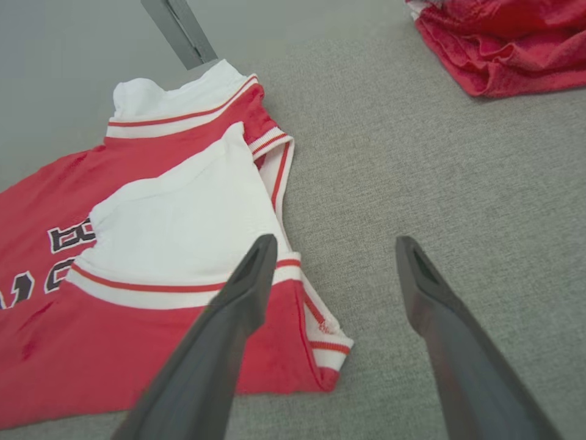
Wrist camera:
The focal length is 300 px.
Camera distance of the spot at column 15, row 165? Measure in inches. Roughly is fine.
About 16in from the camera.
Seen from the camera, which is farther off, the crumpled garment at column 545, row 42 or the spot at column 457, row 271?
The crumpled garment at column 545, row 42, by depth.
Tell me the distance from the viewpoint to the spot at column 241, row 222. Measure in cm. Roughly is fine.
Around 18cm.
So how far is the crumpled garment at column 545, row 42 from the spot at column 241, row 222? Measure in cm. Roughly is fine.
~22cm
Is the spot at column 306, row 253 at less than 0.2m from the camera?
yes
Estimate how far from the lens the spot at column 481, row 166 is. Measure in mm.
Around 157mm.
